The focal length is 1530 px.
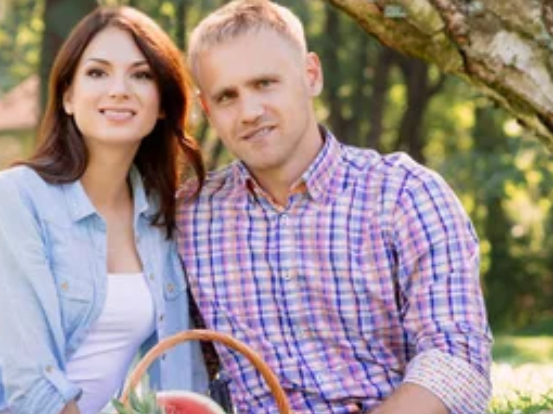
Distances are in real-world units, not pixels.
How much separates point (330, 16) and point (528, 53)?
18175 millimetres

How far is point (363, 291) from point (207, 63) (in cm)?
88

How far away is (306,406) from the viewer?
188 inches

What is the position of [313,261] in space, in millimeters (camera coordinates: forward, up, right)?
(4818, -170, 115)

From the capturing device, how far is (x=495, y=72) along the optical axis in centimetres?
558

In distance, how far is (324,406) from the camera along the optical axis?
4751 millimetres

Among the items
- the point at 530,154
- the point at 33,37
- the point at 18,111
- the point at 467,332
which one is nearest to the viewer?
the point at 467,332

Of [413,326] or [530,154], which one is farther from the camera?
[530,154]

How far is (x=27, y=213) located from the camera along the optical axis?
15.3 feet

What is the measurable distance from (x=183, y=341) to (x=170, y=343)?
0.61 feet

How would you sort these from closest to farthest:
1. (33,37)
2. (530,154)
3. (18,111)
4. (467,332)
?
1. (467,332)
2. (530,154)
3. (33,37)
4. (18,111)

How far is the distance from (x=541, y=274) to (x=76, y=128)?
23.9 metres

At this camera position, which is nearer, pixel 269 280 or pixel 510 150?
pixel 269 280

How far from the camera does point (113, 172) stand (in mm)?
4886

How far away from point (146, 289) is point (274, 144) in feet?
2.02

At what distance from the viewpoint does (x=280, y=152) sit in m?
4.81

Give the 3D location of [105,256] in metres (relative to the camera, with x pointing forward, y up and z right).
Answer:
(4.78, -0.16, -0.54)

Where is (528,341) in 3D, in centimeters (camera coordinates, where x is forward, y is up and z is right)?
(2269, -197, 368)

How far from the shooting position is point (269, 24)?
191 inches

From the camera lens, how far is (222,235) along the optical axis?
16.2 ft

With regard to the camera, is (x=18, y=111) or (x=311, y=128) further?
(x=18, y=111)

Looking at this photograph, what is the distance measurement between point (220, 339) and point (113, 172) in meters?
0.80

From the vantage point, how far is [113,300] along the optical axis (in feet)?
15.7
